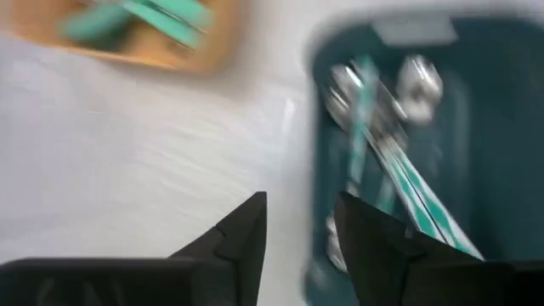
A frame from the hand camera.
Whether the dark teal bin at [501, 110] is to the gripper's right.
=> Yes.
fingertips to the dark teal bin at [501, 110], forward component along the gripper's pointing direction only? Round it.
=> 9 centimeters.
